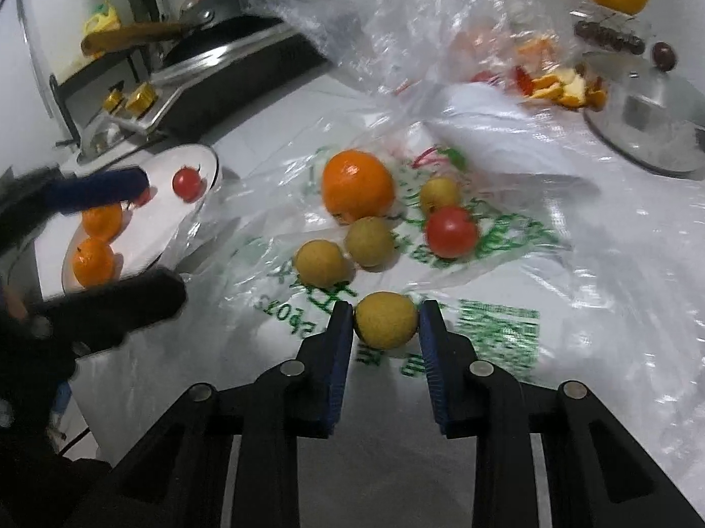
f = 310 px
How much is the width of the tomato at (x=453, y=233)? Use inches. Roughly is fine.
1 in.

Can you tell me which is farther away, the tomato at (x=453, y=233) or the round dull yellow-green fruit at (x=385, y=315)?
The tomato.

